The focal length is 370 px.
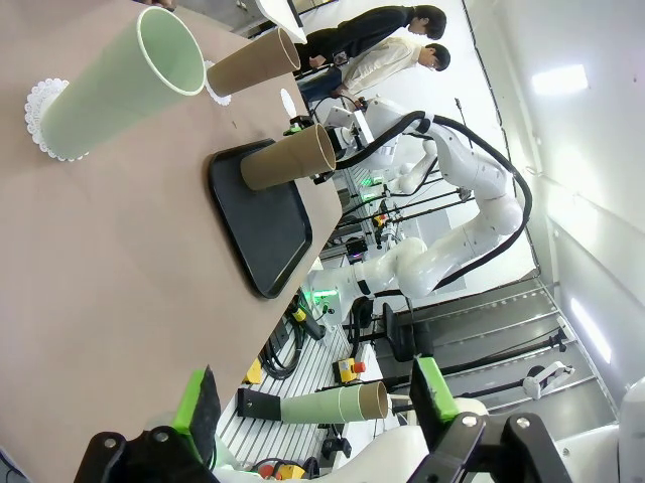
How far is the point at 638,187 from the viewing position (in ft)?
6.043

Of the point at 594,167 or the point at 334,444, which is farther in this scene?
the point at 594,167

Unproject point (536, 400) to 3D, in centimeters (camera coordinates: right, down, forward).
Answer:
(179.2, 129.2, 252.1)

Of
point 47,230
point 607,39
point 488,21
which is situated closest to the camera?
point 47,230

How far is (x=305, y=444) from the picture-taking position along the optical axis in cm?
85.8

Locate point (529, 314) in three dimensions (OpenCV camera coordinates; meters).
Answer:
(2.226, 0.726, 3.478)

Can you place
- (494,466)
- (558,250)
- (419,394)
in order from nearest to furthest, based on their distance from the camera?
(494,466) < (419,394) < (558,250)

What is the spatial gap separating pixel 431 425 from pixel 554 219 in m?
4.015

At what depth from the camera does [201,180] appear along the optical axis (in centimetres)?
52.3

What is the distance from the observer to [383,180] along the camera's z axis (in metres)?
2.389

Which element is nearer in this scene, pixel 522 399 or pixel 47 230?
pixel 47 230

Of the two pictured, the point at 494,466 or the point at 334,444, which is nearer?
the point at 494,466

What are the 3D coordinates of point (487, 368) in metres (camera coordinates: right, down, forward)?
(1.555, 1.153, 3.106)

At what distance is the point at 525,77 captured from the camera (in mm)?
2958

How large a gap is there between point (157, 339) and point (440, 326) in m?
3.916

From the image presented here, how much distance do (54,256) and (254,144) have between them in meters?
0.489

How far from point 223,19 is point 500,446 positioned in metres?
3.211

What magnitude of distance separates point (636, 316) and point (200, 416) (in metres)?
3.200

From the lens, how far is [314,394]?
80.4 centimetres

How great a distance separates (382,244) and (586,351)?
90.11 inches

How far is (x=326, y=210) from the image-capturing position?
1.064 meters

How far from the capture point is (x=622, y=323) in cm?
228.7

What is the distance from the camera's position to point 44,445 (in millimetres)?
199
